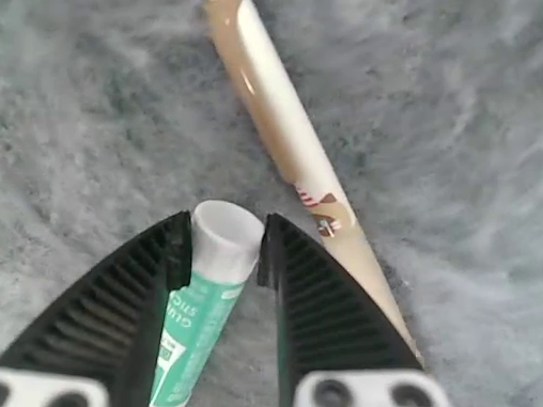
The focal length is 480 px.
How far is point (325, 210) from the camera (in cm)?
13.0
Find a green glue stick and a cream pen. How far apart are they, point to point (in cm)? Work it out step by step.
Green glue stick: at (226, 231), depth ≈ 12.3 cm
Cream pen: at (247, 52), depth ≈ 11.9 cm
Difference in the image plane ≈ 4.5 cm
Depth difference = 12.3 - 11.9 = 0.4 cm
Straight-line distance = √(difference in the image plane² + depth difference²) = √(4.5² + 0.4²) = 4.5 cm
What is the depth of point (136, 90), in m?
0.13
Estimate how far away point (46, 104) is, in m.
0.14
